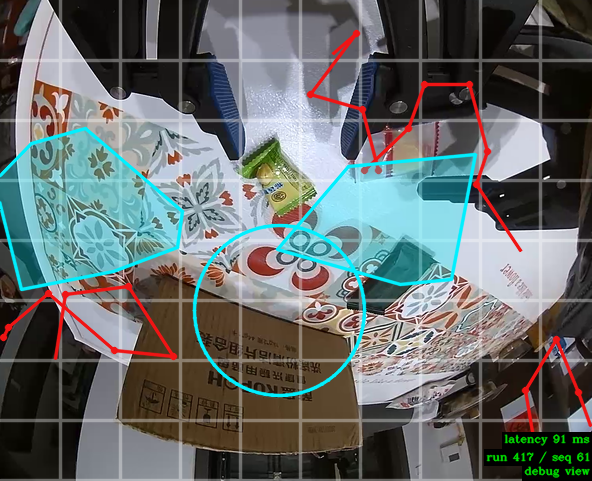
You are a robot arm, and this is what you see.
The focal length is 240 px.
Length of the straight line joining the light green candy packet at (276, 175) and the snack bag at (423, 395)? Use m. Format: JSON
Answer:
{"answer_m": 0.837}
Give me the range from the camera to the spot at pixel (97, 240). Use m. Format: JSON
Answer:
{"answer_m": 0.187}
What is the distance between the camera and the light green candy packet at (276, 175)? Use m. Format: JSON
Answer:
{"answer_m": 0.143}
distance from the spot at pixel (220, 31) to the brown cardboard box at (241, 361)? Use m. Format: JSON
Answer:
{"answer_m": 0.247}
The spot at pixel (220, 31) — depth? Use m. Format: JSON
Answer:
{"answer_m": 0.095}
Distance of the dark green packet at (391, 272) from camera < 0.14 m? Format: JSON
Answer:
{"answer": false}
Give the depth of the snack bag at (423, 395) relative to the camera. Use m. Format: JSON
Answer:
{"answer_m": 0.601}
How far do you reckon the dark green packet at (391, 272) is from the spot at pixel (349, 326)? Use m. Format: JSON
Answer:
{"answer_m": 0.110}
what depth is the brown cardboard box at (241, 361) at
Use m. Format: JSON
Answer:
{"answer_m": 0.196}
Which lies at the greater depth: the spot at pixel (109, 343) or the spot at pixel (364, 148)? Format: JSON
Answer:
{"answer": "spot at pixel (109, 343)"}
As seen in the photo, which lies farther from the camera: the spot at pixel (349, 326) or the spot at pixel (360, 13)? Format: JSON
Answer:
{"answer": "spot at pixel (349, 326)"}
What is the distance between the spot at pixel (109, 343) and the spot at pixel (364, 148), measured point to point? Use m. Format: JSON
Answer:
{"answer_m": 0.546}
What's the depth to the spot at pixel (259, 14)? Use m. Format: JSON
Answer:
{"answer_m": 0.091}
